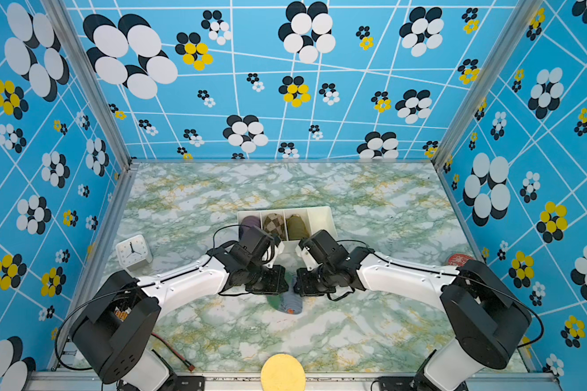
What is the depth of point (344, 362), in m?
0.80
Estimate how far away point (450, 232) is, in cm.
102.9
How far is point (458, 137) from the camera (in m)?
1.13
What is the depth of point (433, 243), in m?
1.00
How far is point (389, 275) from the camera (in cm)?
57.8
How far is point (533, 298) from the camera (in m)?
0.84
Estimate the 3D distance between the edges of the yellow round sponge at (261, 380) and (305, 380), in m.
0.10
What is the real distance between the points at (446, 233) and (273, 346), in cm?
64.3
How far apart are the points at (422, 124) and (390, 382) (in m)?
0.82
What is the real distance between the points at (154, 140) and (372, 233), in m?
0.82
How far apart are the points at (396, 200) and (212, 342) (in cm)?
74.1
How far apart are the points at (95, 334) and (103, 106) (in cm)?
80.9
